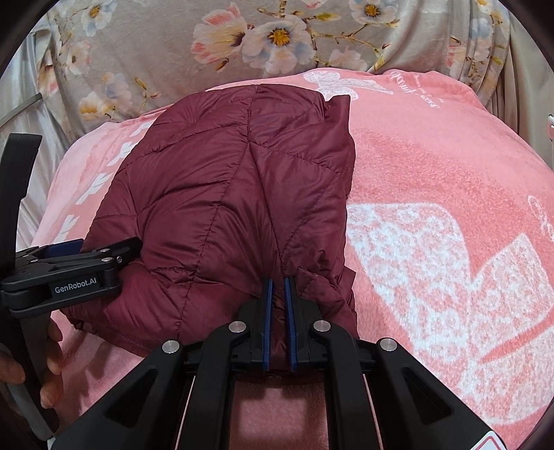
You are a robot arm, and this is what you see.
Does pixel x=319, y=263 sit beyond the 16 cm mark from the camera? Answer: No
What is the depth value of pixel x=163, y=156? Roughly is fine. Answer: 16 cm
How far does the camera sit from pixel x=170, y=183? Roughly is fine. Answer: 14 cm
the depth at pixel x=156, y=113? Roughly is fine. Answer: 59 cm
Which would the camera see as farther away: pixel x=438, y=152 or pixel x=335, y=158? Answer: Pixel x=438, y=152
